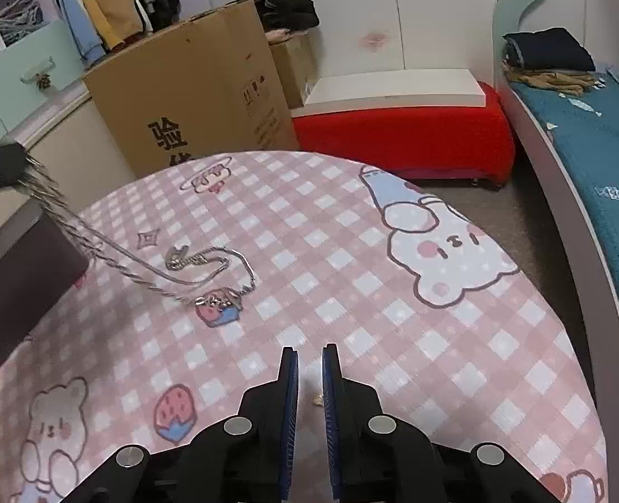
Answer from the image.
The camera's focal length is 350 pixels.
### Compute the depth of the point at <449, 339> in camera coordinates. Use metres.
roughly 0.144 m

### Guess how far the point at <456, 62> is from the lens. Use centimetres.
roughly 115.7 cm

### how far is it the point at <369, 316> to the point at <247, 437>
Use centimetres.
roughly 10.3 cm

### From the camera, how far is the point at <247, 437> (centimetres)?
roughly 7.0 cm

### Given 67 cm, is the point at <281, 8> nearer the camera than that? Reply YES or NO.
NO

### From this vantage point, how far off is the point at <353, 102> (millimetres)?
roughly 1107 mm

